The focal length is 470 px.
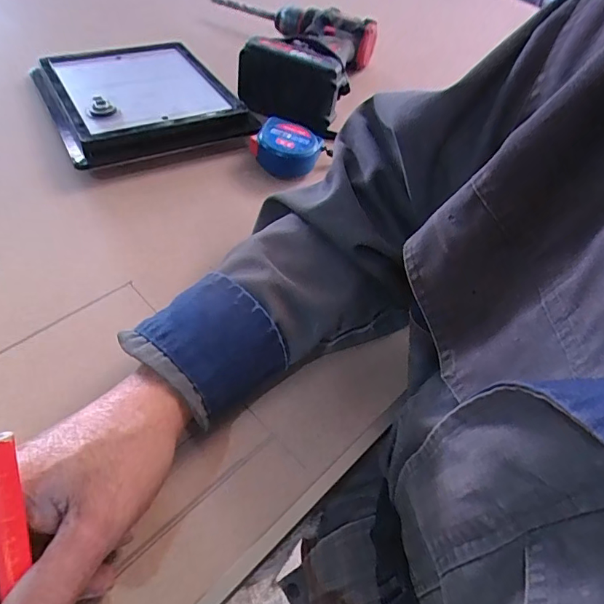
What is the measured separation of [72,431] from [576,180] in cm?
27.8

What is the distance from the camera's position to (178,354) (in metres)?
0.263

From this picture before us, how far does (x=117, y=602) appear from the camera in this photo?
0.253 meters

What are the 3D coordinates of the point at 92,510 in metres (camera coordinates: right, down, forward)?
(-0.095, 0.094, 0.211)

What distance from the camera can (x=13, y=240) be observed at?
38.7cm

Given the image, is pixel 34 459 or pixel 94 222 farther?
pixel 94 222

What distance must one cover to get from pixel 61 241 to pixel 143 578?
0.882 feet

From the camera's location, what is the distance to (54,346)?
0.340 m

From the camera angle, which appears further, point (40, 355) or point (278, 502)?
point (40, 355)

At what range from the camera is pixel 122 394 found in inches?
9.91

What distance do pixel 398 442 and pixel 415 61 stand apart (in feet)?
3.873

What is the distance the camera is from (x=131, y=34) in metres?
0.514

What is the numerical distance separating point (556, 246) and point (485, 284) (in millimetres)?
40

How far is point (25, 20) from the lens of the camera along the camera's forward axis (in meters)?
0.563

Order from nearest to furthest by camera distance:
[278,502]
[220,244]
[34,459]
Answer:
[34,459]
[278,502]
[220,244]

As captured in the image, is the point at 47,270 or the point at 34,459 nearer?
the point at 34,459

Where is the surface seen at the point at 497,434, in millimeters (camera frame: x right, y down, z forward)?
(88, 60, 210)

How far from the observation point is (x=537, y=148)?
0.768 ft

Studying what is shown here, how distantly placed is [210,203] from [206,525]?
28.9 cm

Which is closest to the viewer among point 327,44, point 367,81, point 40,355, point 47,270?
point 40,355

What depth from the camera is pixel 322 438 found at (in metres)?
0.324

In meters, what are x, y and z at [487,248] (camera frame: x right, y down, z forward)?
(0.103, -0.030, 0.259)

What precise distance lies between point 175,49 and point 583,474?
1.959 ft
